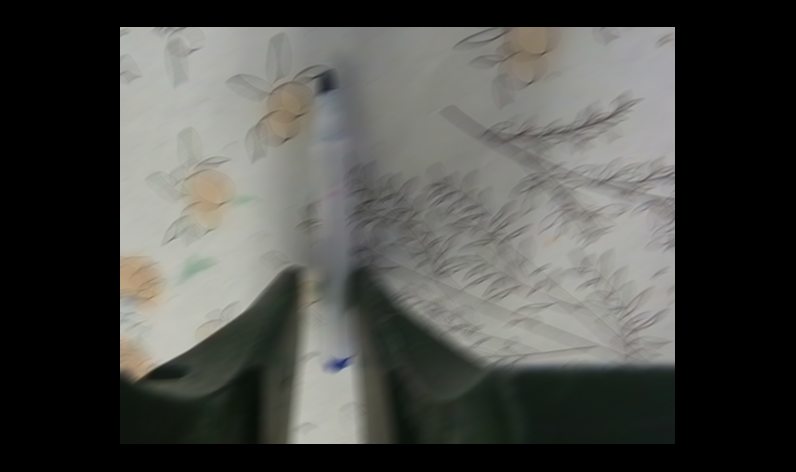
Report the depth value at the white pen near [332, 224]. The white pen near [332, 224] has a depth from the camera of 13.9 centimetres.
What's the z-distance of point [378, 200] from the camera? From the viewpoint of this photo, point [378, 200] is 14.2 centimetres away.
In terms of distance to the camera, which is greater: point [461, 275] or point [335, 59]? Given point [461, 275] and point [335, 59], the farther one from the lens is point [461, 275].
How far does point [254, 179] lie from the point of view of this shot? In camera coordinates, point [254, 179] has a depth of 14.1 centimetres.
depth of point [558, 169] Point [558, 169] sits 13.6 centimetres from the camera.
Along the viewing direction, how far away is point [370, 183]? Point [370, 183] sits 14.0 centimetres from the camera.
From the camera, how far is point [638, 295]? The camera is separated from point [638, 295] by 15.0 centimetres.
